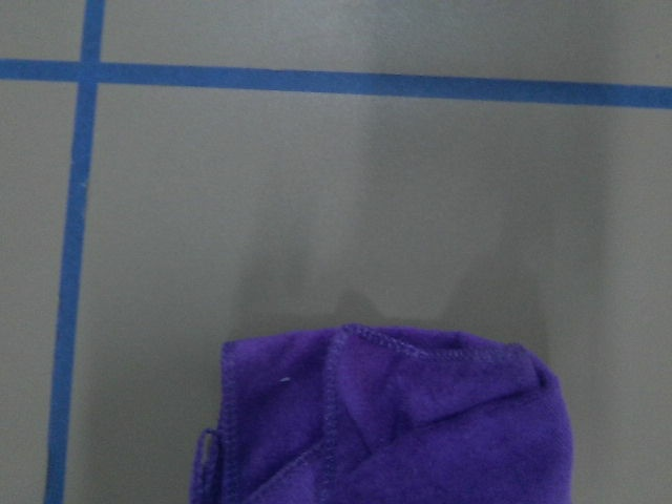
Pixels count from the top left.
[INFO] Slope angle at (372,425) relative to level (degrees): 7
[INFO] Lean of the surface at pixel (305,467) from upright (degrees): 74
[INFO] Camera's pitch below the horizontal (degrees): 87
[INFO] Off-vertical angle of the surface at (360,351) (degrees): 70
